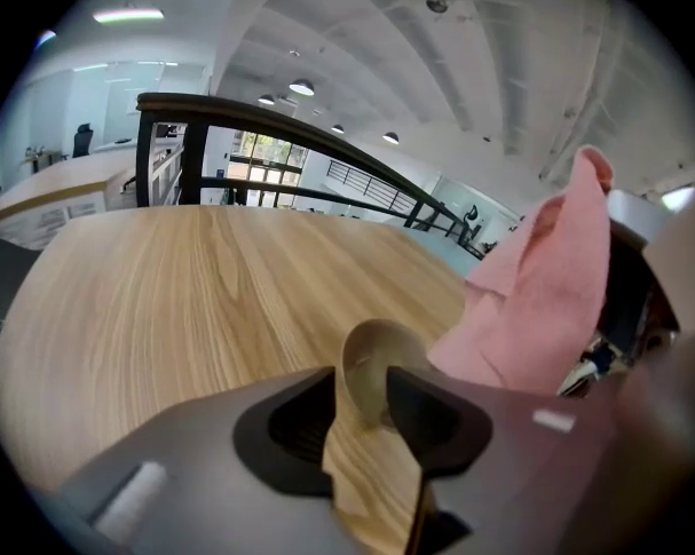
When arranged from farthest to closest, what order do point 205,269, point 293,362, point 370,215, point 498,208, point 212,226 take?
point 370,215 > point 498,208 > point 212,226 > point 205,269 > point 293,362

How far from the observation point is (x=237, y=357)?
0.14 m

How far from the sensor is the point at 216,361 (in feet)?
0.43

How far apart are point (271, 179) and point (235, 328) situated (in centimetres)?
883.7

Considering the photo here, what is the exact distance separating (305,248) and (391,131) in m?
7.23

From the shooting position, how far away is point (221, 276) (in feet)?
0.69

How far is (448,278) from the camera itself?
571 millimetres

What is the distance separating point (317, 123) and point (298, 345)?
8.23 metres

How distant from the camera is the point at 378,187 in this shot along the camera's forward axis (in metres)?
6.24

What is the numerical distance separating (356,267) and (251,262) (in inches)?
8.13

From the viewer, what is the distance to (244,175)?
20.520 feet

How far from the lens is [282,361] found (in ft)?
0.52

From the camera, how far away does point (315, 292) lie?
258 mm

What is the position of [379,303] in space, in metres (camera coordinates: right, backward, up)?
(0.056, -0.295, -0.046)

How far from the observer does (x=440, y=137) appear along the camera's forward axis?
4286 mm

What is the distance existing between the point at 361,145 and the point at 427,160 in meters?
2.73

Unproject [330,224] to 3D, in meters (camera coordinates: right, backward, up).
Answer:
(-0.053, -0.519, 0.162)

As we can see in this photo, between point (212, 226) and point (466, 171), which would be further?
point (466, 171)

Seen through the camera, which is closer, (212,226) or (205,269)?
(205,269)

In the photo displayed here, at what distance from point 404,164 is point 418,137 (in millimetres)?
1046

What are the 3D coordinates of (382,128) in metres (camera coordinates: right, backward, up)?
(1.210, -5.143, 5.486)

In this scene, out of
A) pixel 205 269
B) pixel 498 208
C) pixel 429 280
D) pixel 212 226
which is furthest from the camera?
pixel 498 208
